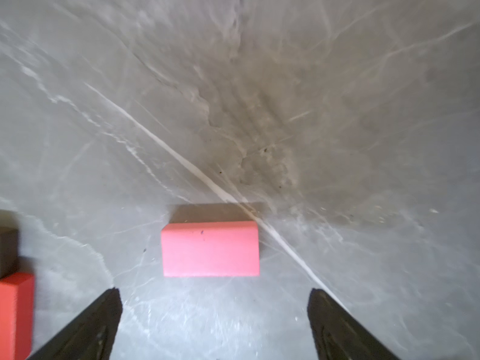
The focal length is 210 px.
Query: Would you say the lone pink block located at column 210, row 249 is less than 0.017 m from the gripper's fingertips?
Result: No
